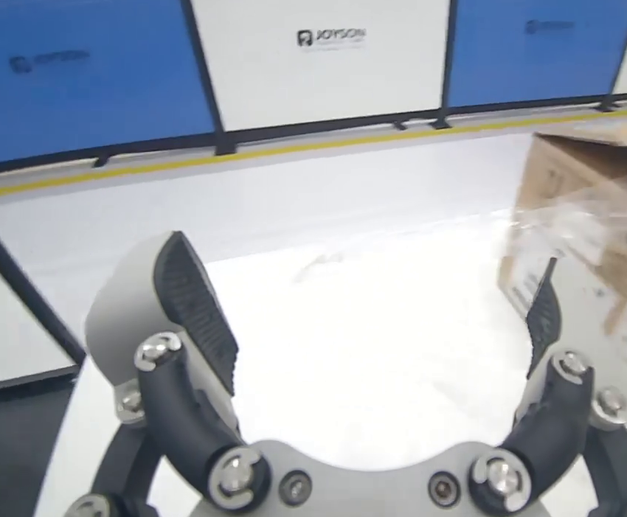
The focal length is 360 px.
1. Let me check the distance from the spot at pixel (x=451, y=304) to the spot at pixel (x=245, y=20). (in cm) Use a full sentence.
The distance from the spot at pixel (x=451, y=304) to the spot at pixel (x=245, y=20) is 217.2 cm.
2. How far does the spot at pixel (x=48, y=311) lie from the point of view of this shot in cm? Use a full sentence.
The camera sees the spot at pixel (x=48, y=311) at a depth of 55.5 cm.
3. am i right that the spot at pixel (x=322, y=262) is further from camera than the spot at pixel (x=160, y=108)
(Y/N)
N
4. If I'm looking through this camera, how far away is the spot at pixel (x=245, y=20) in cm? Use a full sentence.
The camera is separated from the spot at pixel (x=245, y=20) by 194.0 cm.
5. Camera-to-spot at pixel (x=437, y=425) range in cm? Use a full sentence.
The spot at pixel (x=437, y=425) sits 25.5 cm from the camera.
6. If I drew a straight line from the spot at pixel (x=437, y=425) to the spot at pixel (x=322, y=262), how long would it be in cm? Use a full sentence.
The real-world distance between the spot at pixel (x=437, y=425) and the spot at pixel (x=322, y=262) is approximately 21.2 cm.
